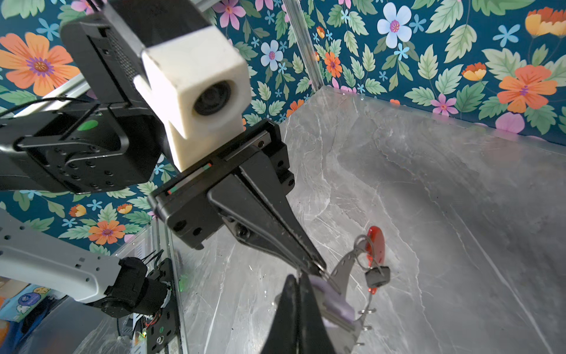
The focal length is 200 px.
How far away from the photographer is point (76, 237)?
60.0 centimetres

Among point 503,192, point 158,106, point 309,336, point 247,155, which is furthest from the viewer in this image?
point 503,192

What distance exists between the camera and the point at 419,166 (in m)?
0.420

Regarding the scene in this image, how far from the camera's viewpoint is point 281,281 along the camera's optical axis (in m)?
0.391

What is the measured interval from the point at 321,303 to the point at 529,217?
38.8 centimetres

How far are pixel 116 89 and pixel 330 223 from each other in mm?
382

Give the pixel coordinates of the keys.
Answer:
(334, 303)

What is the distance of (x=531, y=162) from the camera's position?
34.1 centimetres

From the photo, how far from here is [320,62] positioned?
0.746m

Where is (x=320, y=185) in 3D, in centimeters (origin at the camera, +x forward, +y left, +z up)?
(49.5, -6.0, -3.4)

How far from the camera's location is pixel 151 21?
0.073 m

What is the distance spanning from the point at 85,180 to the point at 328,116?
1.932 feet

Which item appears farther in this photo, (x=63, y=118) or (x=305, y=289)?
(x=63, y=118)

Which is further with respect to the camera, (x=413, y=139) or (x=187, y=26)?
(x=413, y=139)

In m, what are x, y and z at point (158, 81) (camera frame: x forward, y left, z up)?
(0.071, 0.050, 0.030)

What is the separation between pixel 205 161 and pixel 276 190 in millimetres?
53

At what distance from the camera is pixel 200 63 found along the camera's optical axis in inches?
2.83

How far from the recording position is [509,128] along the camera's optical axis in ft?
1.310
